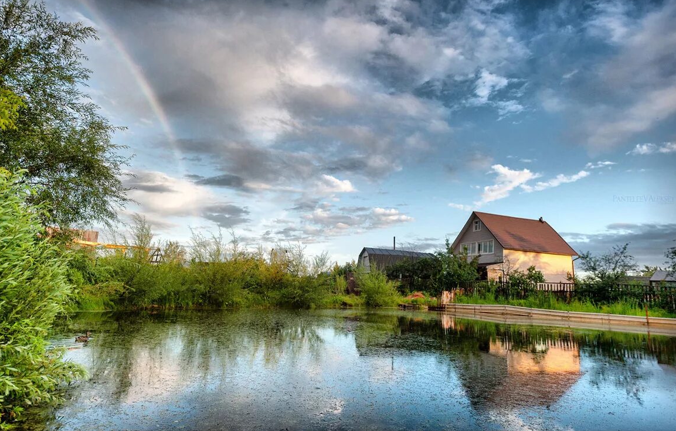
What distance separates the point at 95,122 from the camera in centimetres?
989

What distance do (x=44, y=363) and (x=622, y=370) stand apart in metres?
8.09

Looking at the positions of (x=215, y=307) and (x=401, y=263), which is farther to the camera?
(x=401, y=263)

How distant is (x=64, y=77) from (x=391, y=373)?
32.0ft

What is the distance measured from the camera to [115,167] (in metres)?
10.2

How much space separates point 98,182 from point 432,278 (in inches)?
671

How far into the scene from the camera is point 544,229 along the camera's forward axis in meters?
32.8

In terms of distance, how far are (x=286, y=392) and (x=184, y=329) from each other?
21.0 feet

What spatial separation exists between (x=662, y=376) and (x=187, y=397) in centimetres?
689

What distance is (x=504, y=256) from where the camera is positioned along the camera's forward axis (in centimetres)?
2712

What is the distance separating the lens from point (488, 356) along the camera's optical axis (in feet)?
23.9

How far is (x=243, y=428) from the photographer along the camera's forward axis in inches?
141

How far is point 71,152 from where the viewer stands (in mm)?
9065

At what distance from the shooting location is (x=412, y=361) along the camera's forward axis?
22.7ft

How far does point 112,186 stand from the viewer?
10127mm

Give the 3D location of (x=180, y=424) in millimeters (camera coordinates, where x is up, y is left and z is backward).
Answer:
(-2011, 1517, -3680)

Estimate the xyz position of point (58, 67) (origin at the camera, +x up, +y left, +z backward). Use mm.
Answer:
(3477, 6566, -8901)

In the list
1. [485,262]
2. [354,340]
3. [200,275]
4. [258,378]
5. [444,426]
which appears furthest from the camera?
[485,262]

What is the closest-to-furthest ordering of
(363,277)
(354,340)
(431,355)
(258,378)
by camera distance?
(258,378), (431,355), (354,340), (363,277)

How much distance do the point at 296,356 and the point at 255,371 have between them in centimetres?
144

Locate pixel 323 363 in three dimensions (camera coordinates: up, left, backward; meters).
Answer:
(-2.56, 0.24, -6.59)

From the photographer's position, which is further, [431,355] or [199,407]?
[431,355]

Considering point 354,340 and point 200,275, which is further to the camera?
point 200,275
